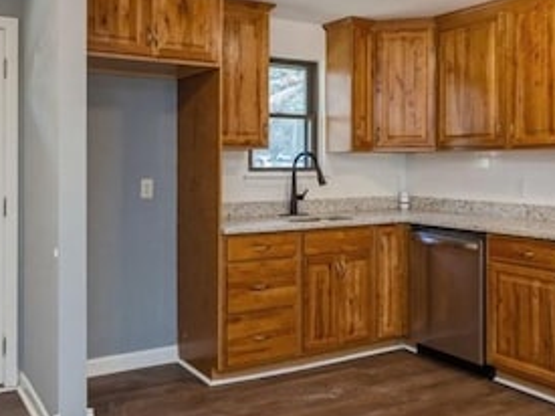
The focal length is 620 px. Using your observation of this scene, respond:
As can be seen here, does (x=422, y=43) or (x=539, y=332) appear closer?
(x=539, y=332)

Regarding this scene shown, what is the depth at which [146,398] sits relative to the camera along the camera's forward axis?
3.58 metres

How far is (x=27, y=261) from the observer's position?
3.53m

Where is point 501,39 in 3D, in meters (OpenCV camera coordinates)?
(1.45, -1.10, 3.99)

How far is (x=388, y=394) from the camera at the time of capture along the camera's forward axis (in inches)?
145

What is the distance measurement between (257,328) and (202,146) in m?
1.17

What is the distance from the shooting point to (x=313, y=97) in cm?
476

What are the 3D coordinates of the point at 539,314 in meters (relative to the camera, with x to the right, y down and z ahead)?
(1.47, 0.58, 3.59)

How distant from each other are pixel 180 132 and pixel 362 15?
1.58 metres

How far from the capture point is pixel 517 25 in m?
3.88

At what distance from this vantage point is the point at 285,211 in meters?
4.55

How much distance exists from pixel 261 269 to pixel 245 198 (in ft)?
2.32

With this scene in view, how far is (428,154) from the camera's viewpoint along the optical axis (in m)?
4.99

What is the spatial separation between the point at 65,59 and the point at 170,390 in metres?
2.01

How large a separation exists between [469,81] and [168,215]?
7.36 ft

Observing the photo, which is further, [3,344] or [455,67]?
[455,67]

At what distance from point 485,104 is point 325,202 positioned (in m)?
1.37

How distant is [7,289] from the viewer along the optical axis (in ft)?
11.9

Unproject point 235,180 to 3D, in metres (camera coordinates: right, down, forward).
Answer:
(-0.30, -0.20, 4.35)

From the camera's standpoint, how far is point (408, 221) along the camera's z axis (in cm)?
441

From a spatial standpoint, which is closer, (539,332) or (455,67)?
(539,332)
